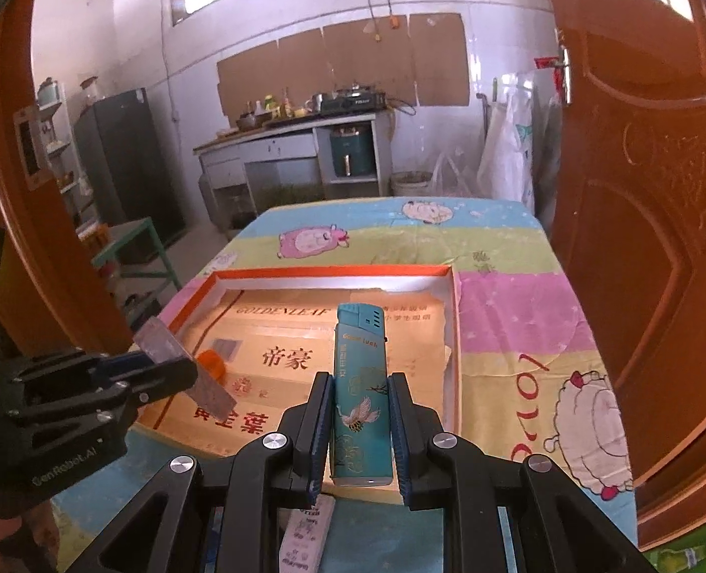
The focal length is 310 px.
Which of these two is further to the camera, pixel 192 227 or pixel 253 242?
pixel 192 227

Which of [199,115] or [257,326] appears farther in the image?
[199,115]

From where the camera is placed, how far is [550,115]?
1102mm

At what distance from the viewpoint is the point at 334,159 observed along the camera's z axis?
167.2 cm

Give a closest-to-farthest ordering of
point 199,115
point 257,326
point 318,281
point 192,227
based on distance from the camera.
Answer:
point 257,326 < point 318,281 < point 199,115 < point 192,227

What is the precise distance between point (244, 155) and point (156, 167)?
1.21 meters

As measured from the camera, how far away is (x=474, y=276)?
34.2 centimetres

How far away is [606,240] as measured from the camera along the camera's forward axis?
530 millimetres

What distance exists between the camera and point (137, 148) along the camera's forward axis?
192.6 centimetres

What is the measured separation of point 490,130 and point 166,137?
8.584ft

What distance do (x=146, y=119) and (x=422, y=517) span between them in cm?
299.6

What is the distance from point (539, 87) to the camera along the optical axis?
4.423 ft

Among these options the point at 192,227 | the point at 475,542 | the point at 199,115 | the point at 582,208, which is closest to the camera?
the point at 475,542

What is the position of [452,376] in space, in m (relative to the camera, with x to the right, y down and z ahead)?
(0.076, 0.068, 0.222)

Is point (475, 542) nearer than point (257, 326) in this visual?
Yes

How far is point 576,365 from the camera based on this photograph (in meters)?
0.22

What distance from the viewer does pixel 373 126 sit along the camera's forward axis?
1.41 m

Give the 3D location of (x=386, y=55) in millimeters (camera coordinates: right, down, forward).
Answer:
(197, -1455, 1545)

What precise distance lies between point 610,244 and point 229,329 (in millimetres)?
750

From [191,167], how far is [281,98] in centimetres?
109.7

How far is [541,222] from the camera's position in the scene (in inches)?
50.06

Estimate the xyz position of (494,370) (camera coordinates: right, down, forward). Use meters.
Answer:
(0.118, 0.069, 0.233)

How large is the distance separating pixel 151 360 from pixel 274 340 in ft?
0.49
